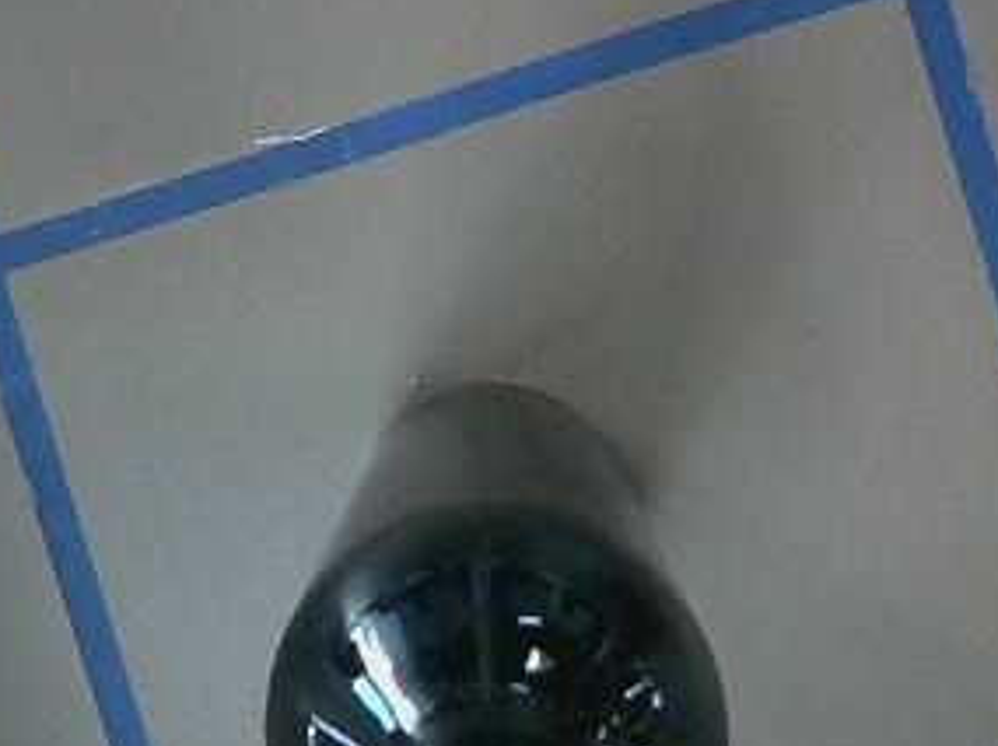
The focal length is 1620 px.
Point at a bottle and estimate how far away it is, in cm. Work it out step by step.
Location: (495, 705)
Edges: (267, 716), (723, 716)
Apparent span = 723 - 267 = 456 px
Actual span ≈ 6.9 cm
Depth = focal length * actual span / apparent span = 1620 * 6.9 / 456 = 24.5 cm
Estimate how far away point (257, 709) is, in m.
0.408
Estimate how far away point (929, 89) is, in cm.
38.8
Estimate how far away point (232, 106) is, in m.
0.402
